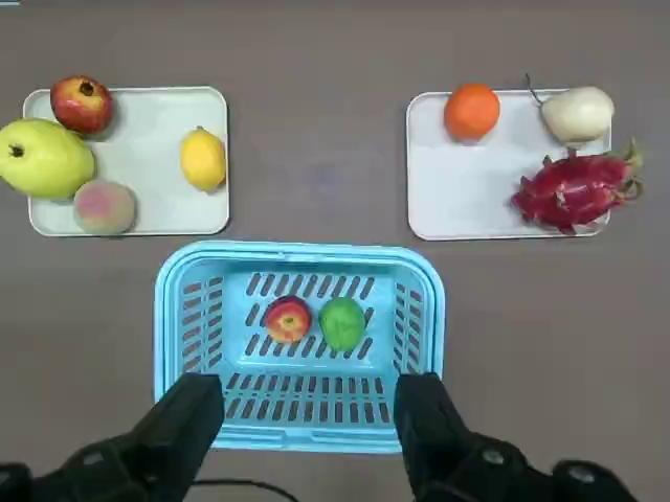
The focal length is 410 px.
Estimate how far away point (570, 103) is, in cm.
55.3
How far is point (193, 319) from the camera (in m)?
0.52
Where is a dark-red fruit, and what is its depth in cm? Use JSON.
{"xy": [82, 103], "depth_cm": 54.5}
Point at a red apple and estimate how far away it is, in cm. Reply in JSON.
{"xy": [288, 318], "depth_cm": 56.5}
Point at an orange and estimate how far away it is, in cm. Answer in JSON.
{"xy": [470, 109], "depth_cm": 53.9}
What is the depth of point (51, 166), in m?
0.54
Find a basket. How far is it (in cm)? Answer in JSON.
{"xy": [177, 314], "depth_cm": 46.1}
